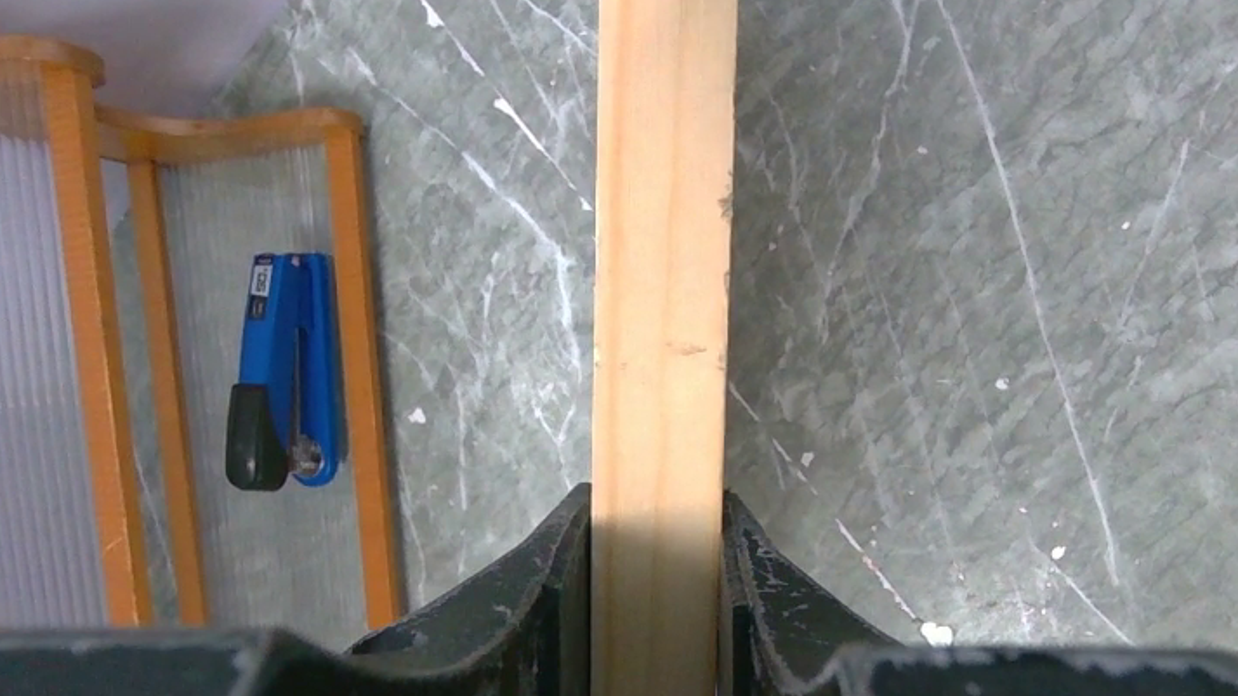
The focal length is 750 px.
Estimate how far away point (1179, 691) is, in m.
0.033
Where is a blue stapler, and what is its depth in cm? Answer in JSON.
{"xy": [283, 417], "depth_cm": 45.9}
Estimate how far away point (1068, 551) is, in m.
0.398
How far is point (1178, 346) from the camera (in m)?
0.373
